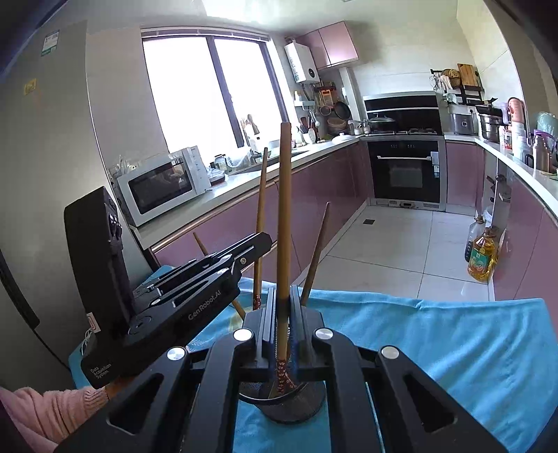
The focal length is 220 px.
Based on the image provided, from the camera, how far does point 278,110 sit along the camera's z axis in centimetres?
206.9

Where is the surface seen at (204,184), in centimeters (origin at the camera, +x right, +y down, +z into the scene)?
(-37.9, -28.6, 100.6)

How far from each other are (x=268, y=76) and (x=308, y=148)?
42.74 inches

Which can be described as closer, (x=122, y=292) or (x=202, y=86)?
(x=122, y=292)

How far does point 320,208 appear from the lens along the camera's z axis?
152.9 cm

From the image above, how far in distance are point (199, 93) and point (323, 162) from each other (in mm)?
1153

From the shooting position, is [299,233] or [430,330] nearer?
[430,330]

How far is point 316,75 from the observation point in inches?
77.04

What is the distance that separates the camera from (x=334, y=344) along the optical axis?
73mm

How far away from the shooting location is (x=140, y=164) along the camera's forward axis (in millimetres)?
1036

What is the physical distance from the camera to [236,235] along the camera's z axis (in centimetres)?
98.3

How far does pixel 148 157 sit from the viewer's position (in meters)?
1.069

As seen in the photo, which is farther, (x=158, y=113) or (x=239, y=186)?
(x=158, y=113)

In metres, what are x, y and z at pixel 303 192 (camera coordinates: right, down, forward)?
(0.147, -0.312, 1.339)

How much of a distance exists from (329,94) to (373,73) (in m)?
0.649

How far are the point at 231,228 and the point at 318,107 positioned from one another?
2.104 meters

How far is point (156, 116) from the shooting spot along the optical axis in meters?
1.044
